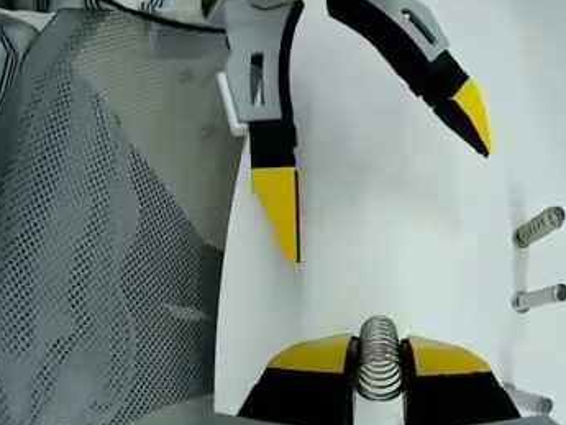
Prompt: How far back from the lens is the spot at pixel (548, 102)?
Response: 0.253m

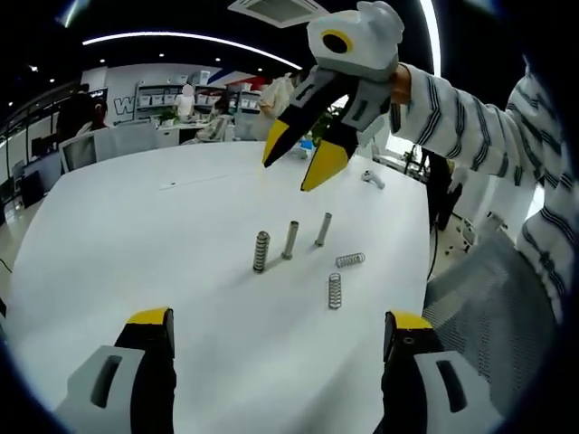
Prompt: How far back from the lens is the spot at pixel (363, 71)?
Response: 0.120m

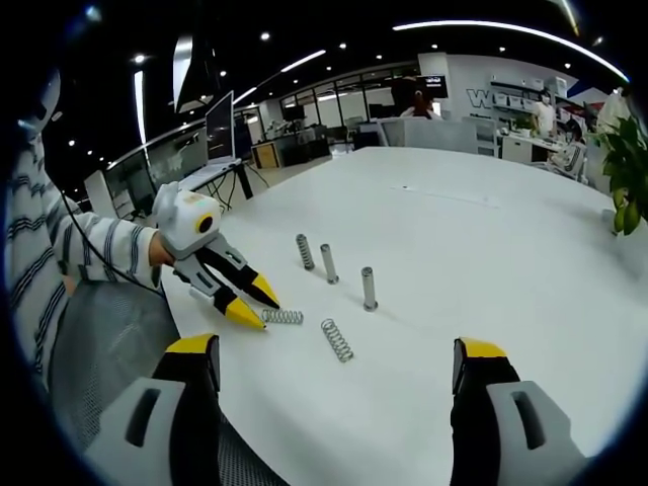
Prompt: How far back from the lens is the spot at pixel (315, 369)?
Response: 0.194m

